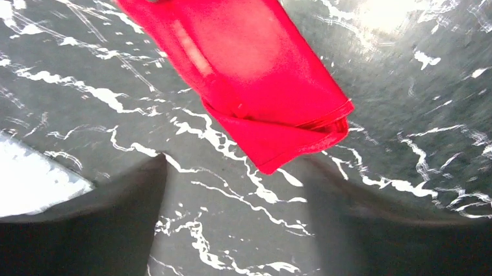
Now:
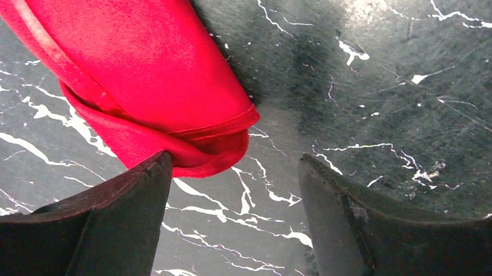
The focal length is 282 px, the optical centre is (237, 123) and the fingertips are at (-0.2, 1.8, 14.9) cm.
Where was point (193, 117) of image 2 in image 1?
[305, 113]
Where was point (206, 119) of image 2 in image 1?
[316, 113]
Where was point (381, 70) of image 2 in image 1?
[449, 69]
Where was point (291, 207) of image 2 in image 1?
[382, 189]
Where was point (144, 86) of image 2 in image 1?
[273, 95]
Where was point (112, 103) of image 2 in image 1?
[246, 111]
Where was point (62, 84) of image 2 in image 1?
[205, 104]
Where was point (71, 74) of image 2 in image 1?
[217, 92]
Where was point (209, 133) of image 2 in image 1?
[319, 123]
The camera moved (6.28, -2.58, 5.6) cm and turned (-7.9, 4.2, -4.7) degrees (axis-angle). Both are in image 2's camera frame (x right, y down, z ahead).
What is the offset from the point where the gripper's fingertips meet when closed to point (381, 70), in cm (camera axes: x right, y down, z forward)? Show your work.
Match in image 1: (449, 69)
Lens distortion: too large to triangulate
Depth by eye ~ 13.5 cm
Right of the camera = (x - centre x) * depth / focal length = (381 - 237) * 13.5 / 282 = 6.9 cm
Down from the camera = (y - centre y) * depth / focal length = (70 - 123) * 13.5 / 282 = -2.5 cm
Offset = (right, down, depth) - fingertips = (6.9, -2.5, 13.5) - (-0.2, 1.8, 14.9) = (7.1, -4.3, -1.4) cm
Would closing now pinch that exact spot? no
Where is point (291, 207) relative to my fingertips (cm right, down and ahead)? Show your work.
Match in image 1: (382, 189)
Lens distortion: small
Without the rotation = (382, 189) rotated by (7.9, -4.2, 4.7) degrees = (350, 158)
Shift in x = 350 - 291 = 59 px
Pixels from centre = 350 - 237 = 113 px
Depth = (focal length * move right - pixels from centre * move ahead) / shift = (282 * 6.28 - 113 * 5.6) / 59 = (1770.96 - 632.8) / 59 = 1138.16 / 59 = 19.3 cm
Right of the camera = (x - centre x) * depth / focal length = (291 - 237) * 19.3 / 282 = 3.7 cm
Down from the camera = (y - centre y) * depth / focal length = (207 - 123) * 19.3 / 282 = 5.7 cm
Offset = (right, down, depth) - fingertips = (3.7, 5.7, 19.3) - (-0.2, 1.8, 14.9) = (3.9, 3.9, 4.4) cm
Would closing now pinch that exact spot? no
